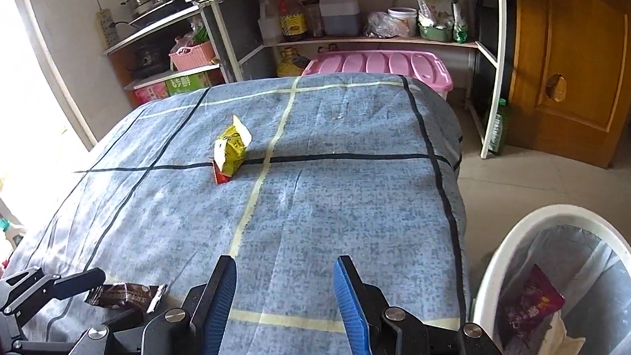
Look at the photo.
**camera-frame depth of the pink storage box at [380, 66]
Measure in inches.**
33.3in or so.

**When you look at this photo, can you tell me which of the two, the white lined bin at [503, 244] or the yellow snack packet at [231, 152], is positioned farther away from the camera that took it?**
Probably the yellow snack packet.

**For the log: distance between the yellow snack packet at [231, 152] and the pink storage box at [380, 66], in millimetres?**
I'd say 828mm.

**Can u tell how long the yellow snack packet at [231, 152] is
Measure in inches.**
Approximately 2.2in.

